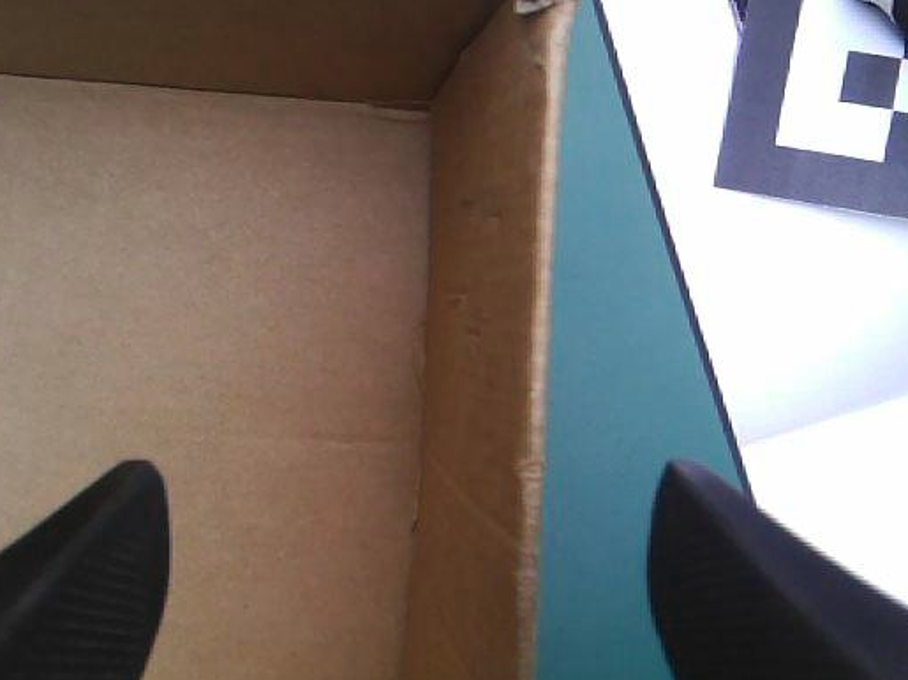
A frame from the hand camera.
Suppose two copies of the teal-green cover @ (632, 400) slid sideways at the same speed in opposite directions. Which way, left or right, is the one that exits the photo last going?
left

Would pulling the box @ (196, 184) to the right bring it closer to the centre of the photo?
yes

